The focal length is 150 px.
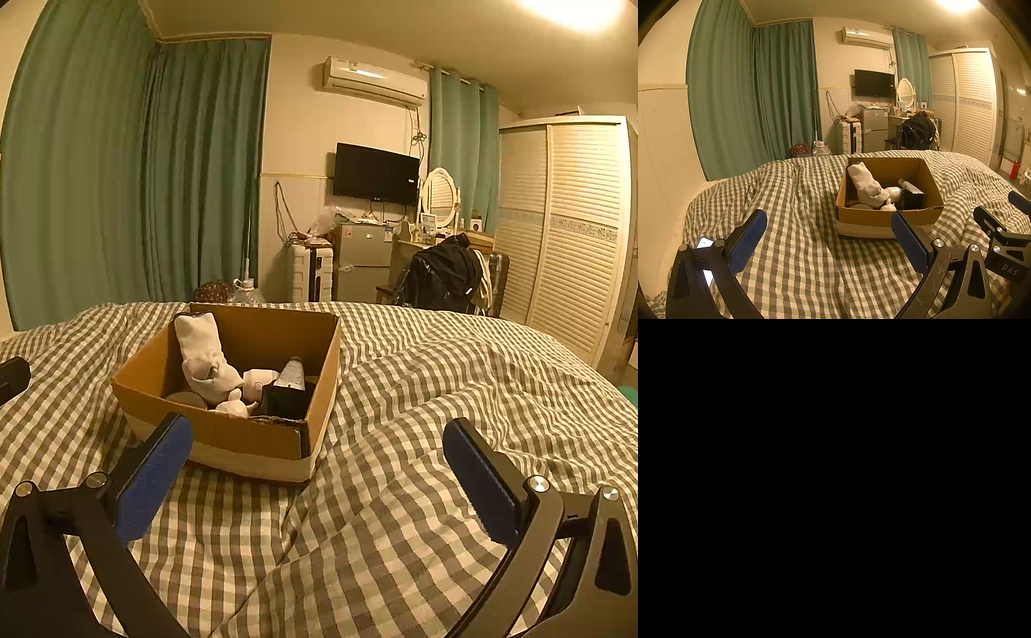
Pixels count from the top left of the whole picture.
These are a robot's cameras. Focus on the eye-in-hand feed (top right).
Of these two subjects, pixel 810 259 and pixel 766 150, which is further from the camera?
pixel 766 150

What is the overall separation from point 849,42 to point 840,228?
8.574ft

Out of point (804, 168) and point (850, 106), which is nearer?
point (804, 168)

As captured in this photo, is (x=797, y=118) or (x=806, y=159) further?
(x=797, y=118)

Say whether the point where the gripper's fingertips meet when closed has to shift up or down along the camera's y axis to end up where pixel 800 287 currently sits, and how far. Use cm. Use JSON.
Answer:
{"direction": "down", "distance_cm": 14.3}

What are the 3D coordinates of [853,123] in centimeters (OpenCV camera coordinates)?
(32.7, -59.0, 191.2)

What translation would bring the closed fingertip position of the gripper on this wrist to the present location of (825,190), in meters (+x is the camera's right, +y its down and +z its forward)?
(-0.012, 0.032, 0.314)

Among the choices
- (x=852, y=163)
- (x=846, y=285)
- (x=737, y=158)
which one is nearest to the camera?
(x=846, y=285)

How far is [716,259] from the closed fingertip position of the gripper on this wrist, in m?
0.099

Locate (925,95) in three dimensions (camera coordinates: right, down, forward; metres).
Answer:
(1.913, -1.449, 2.287)

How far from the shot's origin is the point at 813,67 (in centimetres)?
192.9

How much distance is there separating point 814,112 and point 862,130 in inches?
32.12

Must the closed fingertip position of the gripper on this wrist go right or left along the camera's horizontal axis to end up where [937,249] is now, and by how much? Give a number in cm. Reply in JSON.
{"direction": "right", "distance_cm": 6.0}

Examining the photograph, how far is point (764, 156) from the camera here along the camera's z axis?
2.171 metres

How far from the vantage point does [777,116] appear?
7.017 feet

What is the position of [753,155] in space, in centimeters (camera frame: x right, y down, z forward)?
(-90.3, -14.5, 166.8)

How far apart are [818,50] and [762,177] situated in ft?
7.654

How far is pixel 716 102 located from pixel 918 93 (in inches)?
120.53

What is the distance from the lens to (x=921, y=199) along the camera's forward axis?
0.308 meters

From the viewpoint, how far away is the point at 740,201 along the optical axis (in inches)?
15.03

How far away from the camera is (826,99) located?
7.067 feet

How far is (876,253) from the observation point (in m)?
0.268

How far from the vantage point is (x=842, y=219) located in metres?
0.279

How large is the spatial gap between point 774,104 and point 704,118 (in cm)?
149.9

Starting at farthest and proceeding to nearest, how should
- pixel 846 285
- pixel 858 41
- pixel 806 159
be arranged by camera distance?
pixel 858 41 → pixel 806 159 → pixel 846 285

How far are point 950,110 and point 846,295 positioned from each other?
309.2 centimetres

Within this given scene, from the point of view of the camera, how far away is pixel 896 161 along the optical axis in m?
0.389
